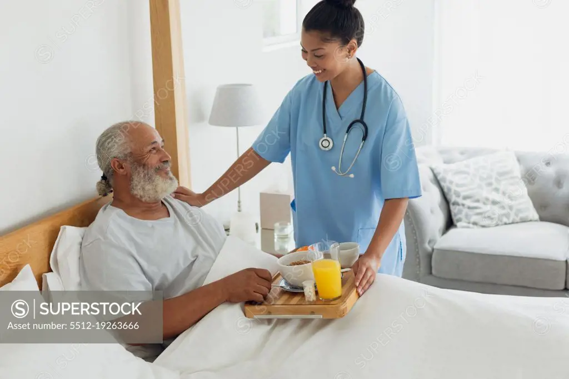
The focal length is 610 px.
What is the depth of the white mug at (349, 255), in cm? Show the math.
Edge pixels: (349, 242), (349, 268)
True span: about 8.1 cm
Span in pixels = 268 - 242 = 26 px
Depth = focal length * true span / span in pixels = 610 * 8.1 / 26 = 190.0 cm
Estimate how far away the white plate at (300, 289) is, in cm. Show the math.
Edge pixels: (274, 284), (344, 275)
True span: about 20.4 cm
Span in pixels = sqrt((344 - 274)^2 + (284 - 275)^2) = 71 px
Depth = focal length * true span / span in pixels = 610 * 20.4 / 71 = 175.3 cm
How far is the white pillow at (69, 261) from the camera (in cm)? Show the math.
Edge pixels: (70, 225), (63, 290)
True span: about 18.6 cm
Span in pixels = sqrt((70 - 63)^2 + (290 - 225)^2) = 65 px
Depth = focal length * true span / span in pixels = 610 * 18.6 / 65 = 174.6 cm
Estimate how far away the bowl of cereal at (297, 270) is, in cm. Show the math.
Edge pixels: (279, 258), (322, 257)
True span: about 12.4 cm
Span in pixels = sqrt((322 - 279)^2 + (258 - 257)^2) = 43 px
Depth = focal length * true span / span in pixels = 610 * 12.4 / 43 = 175.9 cm
